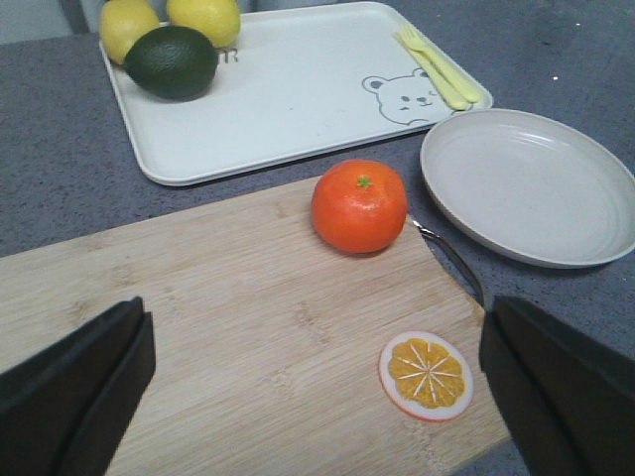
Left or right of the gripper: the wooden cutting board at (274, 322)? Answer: left
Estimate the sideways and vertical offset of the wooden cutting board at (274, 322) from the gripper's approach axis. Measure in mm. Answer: 26 mm to the left, 105 mm down
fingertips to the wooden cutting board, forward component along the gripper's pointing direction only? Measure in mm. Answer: approximately 178 mm
